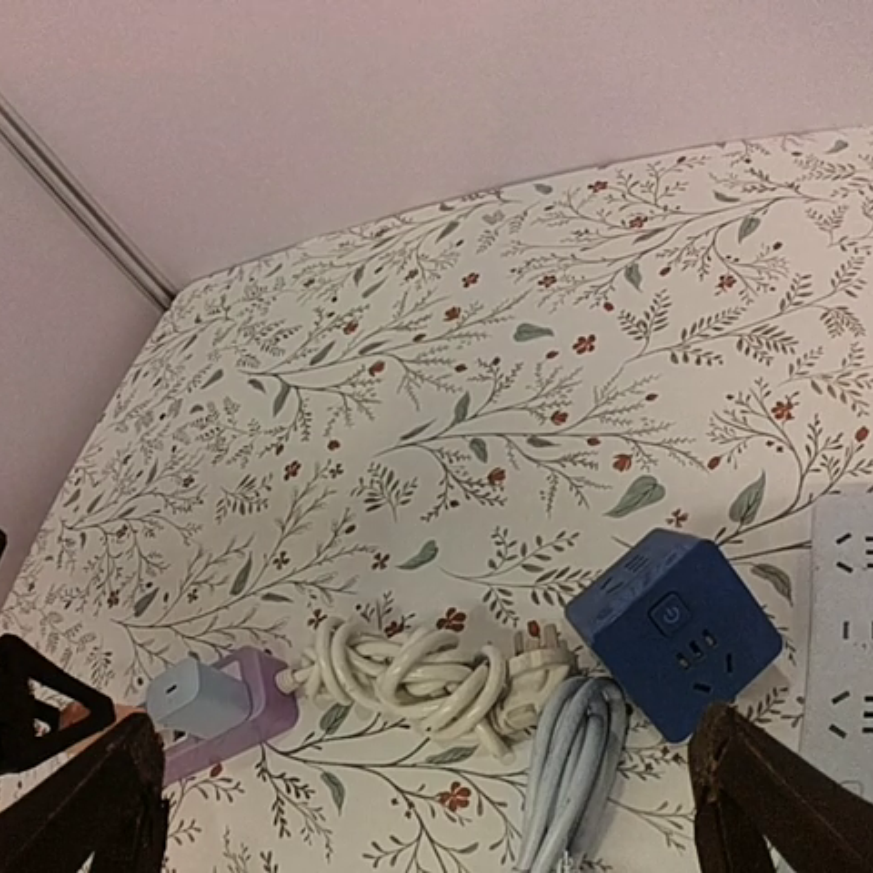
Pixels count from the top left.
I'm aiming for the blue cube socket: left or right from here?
right
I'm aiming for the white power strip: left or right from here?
right
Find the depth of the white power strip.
about 0.197 m
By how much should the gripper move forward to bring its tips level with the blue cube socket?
about 0.089 m
